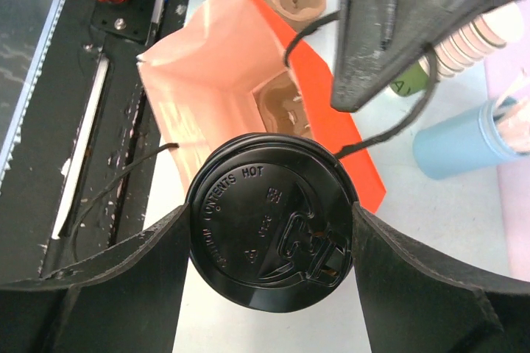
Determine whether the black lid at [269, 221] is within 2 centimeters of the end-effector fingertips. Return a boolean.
True
